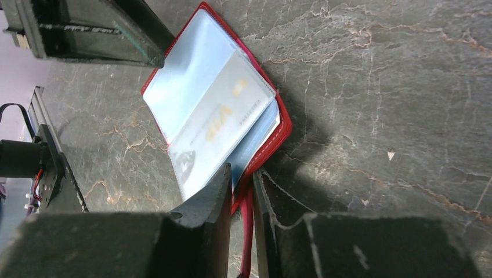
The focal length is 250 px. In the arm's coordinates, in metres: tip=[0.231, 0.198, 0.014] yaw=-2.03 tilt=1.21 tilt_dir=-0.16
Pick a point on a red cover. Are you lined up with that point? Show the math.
Red cover: at (243, 193)
Going straight down, the gripper lands at: (242, 167)
Gap right in the image ≈ 0.001 m
Gap up in the image ≈ -0.015 m
Image right, in the arm's axes = (cos(yaw), sin(yaw)) = (cos(-2.03), sin(-2.03)) = (-0.443, -0.896)
Image up, in the arm's axes = (-sin(yaw), cos(yaw)) = (0.896, -0.443)
Move = gap right · image right + gap up · image up = 0.001 · (-0.443, -0.896) + (-0.015) · (0.896, -0.443) = (-0.014, 0.006) m
New position = tip + move = (0.231, 0.198) + (-0.014, 0.006) = (0.217, 0.204) m
Distance to move = √((-0.014)² + 0.006²) = 0.015 m
Lined up (within 0.02 m)? 0.015 < 0.02, so yes
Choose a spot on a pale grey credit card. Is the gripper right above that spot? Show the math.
Pale grey credit card: at (239, 95)
Going straight down, the gripper lands at: (242, 167)
Gap right in the image ≈ 0.000 m
Gap up in the image ≈ 0.045 m
Image right, in the arm's axes = (cos(yaw), sin(yaw)) = (cos(-2.03), sin(-2.03)) = (-0.443, -0.896)
Image up, in the arm's axes = (-sin(yaw), cos(yaw)) = (0.896, -0.443)
Move = gap right · image right + gap up · image up = 0.000 · (-0.443, -0.896) + 0.045 · (0.896, -0.443) = (0.040, -0.020) m
New position = tip + move = (0.231, 0.198) + (0.040, -0.020) = (0.271, 0.178) m
Distance to move = √(0.040² + (-0.020)²) = 0.045 m
Lined up (within 0.02 m)? 0.045 ≥ 0.02, so no
